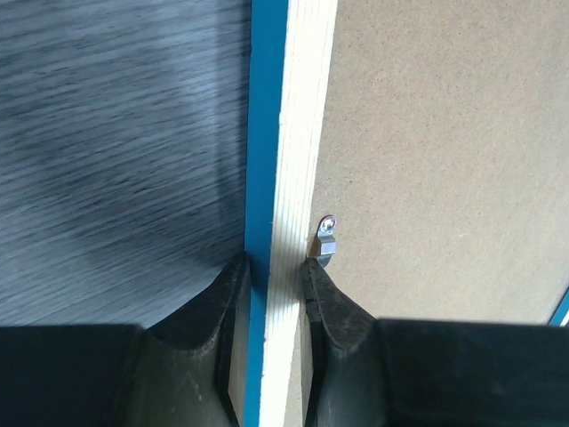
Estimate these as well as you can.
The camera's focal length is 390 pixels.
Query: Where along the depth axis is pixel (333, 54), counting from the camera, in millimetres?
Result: 126 millimetres
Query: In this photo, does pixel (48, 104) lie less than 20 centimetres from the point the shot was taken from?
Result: Yes
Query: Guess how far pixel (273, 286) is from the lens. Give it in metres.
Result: 0.147 metres
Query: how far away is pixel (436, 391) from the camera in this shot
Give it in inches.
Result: 1.3 inches
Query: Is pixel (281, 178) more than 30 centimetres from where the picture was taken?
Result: No
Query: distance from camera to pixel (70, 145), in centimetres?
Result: 10.0 centimetres
